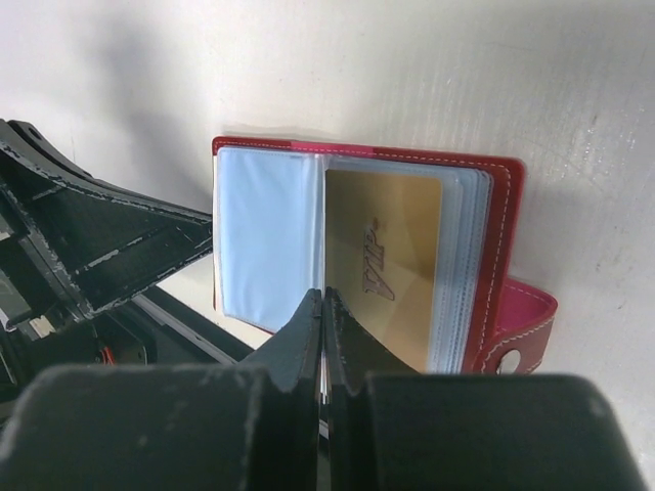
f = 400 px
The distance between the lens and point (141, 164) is 285 millimeters.
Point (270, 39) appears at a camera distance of 199 millimeters.
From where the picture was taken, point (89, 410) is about 32 millimeters away.
